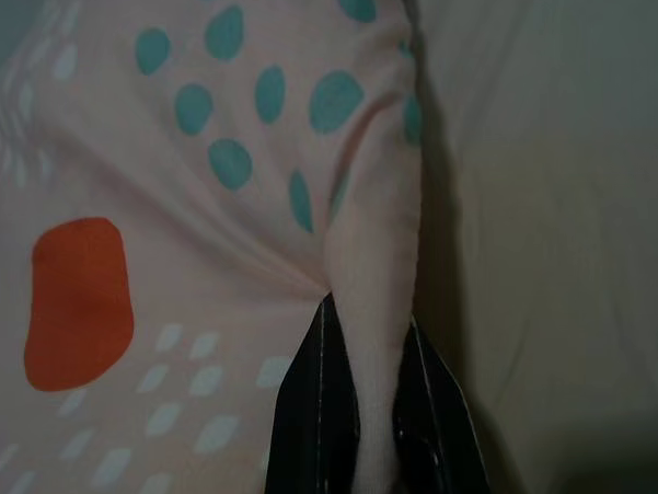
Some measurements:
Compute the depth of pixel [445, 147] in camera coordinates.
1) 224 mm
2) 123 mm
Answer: 2) 123 mm
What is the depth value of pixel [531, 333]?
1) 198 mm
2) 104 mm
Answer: 2) 104 mm
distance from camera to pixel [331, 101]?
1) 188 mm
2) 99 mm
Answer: 2) 99 mm
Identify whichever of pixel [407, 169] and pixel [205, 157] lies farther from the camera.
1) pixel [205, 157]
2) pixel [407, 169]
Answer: 1) pixel [205, 157]
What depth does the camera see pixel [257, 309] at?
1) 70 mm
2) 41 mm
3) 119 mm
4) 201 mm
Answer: 3) 119 mm
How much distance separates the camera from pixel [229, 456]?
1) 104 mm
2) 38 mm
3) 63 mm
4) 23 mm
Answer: 1) 104 mm
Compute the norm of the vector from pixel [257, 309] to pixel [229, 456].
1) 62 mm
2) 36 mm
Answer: 2) 36 mm
